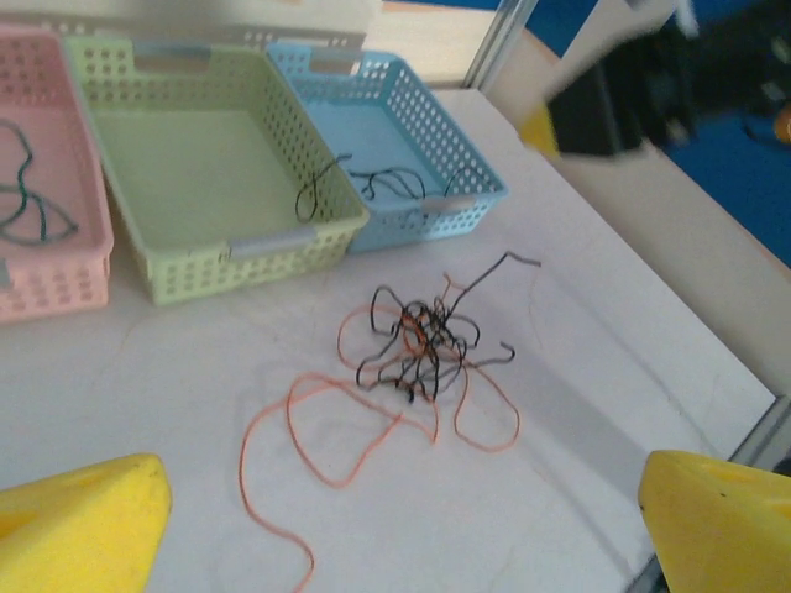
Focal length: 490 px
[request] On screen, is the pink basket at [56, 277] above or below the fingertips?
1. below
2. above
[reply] 2.
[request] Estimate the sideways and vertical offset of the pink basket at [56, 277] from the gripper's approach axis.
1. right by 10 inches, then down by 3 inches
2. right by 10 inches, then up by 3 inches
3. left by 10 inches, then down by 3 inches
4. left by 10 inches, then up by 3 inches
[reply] 3.
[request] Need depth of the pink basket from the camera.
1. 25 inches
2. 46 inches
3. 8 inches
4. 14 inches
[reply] 4.
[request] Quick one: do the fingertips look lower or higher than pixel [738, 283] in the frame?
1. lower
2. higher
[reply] 1.
